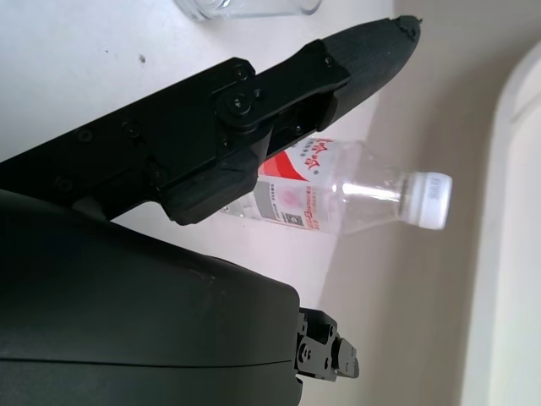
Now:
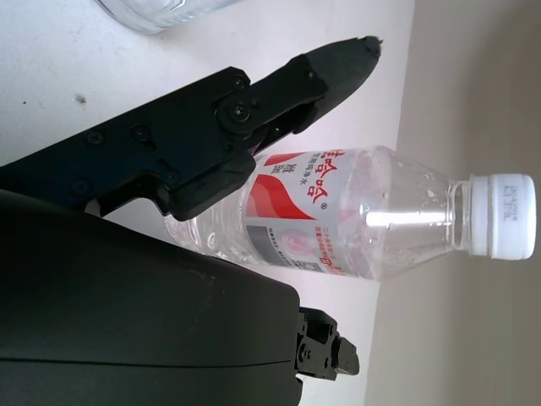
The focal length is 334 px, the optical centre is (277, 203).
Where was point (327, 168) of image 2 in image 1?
[321, 148]
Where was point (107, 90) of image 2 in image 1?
[160, 57]
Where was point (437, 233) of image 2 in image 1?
[388, 206]
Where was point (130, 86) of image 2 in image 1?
[176, 58]
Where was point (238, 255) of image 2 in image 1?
[240, 208]
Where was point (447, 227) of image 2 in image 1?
[395, 203]
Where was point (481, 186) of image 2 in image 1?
[420, 178]
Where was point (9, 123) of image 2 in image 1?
[94, 65]
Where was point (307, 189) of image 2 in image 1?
[304, 159]
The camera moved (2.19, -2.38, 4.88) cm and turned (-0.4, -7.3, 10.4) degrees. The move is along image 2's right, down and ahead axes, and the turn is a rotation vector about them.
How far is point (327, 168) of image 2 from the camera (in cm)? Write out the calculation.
In image 1: (321, 148)
Lens distortion: small
Without the rotation = (321, 148) rotated by (0.4, 7.3, -10.4) degrees = (354, 133)
Parallax in y = 133 - 168 = -35 px
Pixels from centre = 133 - 203 = -70 px
Depth = (focal length * move down - pixels from centre * move ahead) / parallax = (334 * (-2.38) - (-70) * 4.88) / (-35) = (-794.92 - (-341.6)) / (-35) = -453.32 / (-35) = 13.0 cm
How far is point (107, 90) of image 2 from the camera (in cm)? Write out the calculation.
In image 1: (160, 57)
Lens distortion: small
Without the rotation = (160, 57) rotated by (0.4, 7.3, -10.4) degrees = (182, 79)
Parallax in x = 182 - 107 = 75 px
Pixels from centre = 182 - 277 = -95 px
Depth = (focal length * move right - pixels from centre * move ahead) / parallax = (334 * 2.19 - (-95) * 4.88) / 75 = (731.46 - (-463.6)) / 75 = 1195.06 / 75 = 15.9 cm
